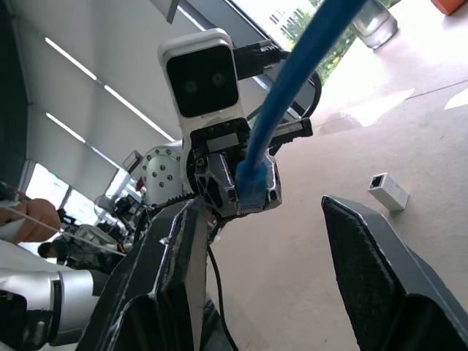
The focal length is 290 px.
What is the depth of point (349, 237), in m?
0.078
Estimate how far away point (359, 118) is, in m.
0.480
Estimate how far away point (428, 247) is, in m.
0.232
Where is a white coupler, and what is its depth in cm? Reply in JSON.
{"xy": [388, 192], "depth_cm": 27.1}
